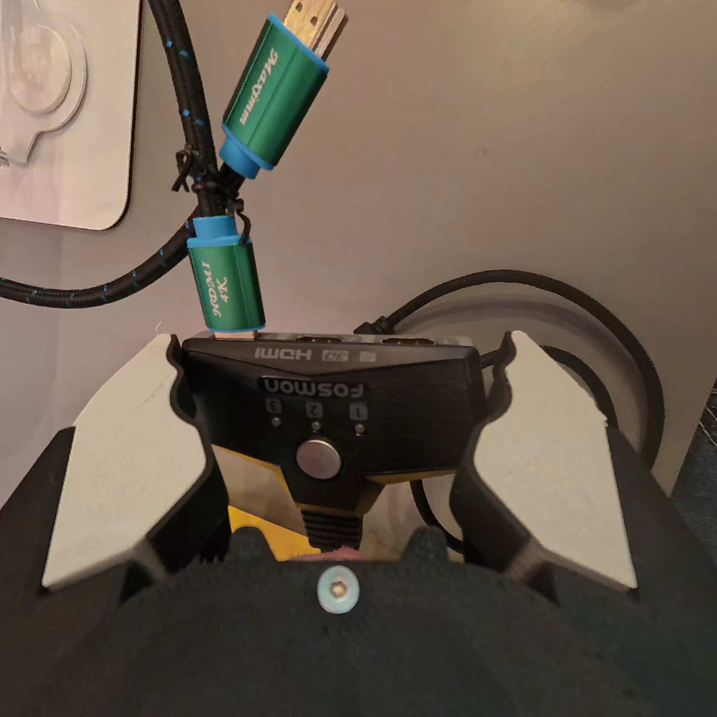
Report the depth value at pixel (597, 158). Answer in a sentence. I'd say 198 mm.
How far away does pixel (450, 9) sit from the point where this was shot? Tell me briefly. Close to 202 mm.
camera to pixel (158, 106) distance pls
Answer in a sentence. It's about 246 mm away.
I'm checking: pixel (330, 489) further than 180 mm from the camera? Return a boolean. false
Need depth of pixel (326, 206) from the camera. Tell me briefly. About 231 mm from the camera.
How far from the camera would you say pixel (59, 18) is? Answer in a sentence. I'd estimate 246 mm.
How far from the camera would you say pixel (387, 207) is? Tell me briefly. 224 mm from the camera.
